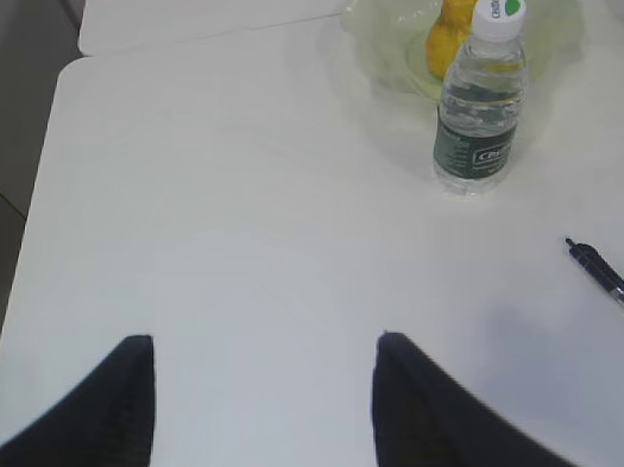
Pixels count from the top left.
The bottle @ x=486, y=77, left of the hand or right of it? right
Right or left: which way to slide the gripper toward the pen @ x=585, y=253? right
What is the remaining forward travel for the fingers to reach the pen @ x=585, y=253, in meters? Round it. 0.32 m
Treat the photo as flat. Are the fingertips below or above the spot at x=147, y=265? below
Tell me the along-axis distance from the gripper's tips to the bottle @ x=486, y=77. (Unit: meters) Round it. 0.32 m
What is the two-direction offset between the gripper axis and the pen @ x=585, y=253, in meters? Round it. right by 0.25 m, down by 0.11 m
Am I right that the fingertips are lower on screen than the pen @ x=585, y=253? yes
